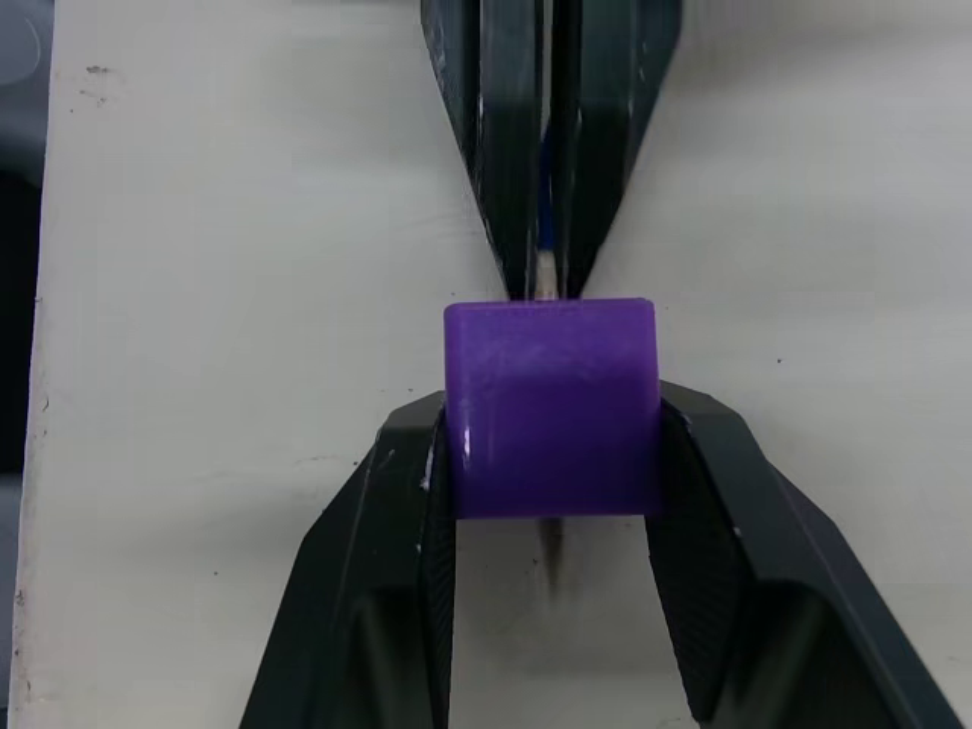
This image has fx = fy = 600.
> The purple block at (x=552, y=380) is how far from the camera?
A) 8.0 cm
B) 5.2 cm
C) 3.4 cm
A
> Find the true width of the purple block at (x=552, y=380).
2.8 cm
